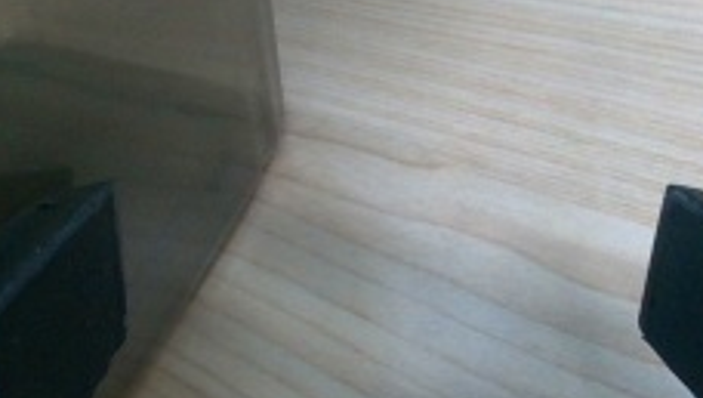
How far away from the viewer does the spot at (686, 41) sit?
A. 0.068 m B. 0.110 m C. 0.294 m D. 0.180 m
D
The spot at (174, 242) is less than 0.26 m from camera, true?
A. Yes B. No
A
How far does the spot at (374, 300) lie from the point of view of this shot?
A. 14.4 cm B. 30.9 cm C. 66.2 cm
A
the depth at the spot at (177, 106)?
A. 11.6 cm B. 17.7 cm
A
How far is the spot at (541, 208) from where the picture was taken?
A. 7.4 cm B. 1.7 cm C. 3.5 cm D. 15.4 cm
D
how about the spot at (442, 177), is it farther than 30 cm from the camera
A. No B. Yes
A
